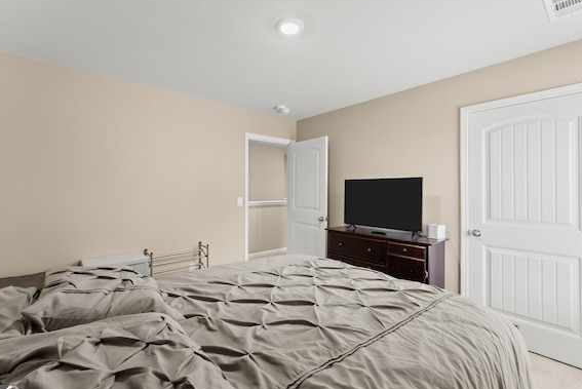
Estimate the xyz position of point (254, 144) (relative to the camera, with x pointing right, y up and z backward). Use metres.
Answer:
(-0.73, 0.99, -5.55)

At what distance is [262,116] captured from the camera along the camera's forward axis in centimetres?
428

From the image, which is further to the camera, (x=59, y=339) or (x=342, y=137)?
(x=342, y=137)

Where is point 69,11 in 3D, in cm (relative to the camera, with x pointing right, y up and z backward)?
(-146, 121, -183)

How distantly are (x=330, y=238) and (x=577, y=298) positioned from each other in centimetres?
224

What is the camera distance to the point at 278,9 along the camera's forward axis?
183 cm

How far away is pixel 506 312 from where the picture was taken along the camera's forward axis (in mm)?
2632

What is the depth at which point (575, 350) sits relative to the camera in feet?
7.51

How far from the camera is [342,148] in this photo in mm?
4080

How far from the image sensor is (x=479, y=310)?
4.63 ft

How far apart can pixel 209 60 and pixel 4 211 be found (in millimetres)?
2206

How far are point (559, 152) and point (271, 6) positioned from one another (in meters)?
2.51

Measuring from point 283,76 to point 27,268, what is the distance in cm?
297

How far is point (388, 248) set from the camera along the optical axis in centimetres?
301

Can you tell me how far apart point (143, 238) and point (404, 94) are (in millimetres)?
3429

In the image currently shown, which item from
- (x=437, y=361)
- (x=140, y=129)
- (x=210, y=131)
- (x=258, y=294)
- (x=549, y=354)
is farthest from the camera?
(x=210, y=131)

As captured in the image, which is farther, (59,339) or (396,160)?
(396,160)

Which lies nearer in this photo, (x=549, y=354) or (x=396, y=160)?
(x=549, y=354)

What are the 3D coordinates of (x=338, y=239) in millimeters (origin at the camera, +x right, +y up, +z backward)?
(581, -552, -3553)

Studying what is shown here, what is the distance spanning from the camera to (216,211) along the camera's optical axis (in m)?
3.81

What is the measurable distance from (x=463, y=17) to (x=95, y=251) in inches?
147

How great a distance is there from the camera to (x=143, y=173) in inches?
125

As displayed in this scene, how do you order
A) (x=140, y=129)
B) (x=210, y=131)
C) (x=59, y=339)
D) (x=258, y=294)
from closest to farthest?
(x=59, y=339) → (x=258, y=294) → (x=140, y=129) → (x=210, y=131)
